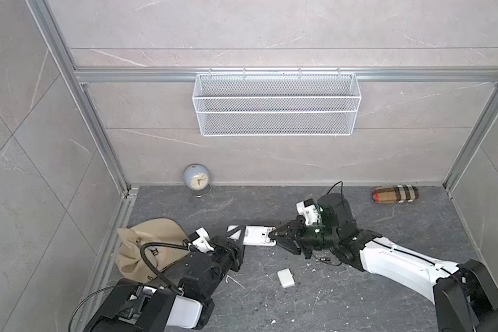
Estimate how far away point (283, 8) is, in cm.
81.3
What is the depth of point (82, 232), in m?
1.011
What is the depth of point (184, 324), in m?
0.666
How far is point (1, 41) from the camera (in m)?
0.704
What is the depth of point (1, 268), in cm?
71.2
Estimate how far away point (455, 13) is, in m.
0.838
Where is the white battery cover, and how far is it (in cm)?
(286, 277), 99.0 cm
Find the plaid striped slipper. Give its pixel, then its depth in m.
(402, 194), 1.162 m
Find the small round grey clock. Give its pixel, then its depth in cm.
(196, 176), 116.0 cm
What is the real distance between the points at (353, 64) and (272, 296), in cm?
67.5
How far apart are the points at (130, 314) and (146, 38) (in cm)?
69.7
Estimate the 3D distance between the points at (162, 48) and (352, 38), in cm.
49.2
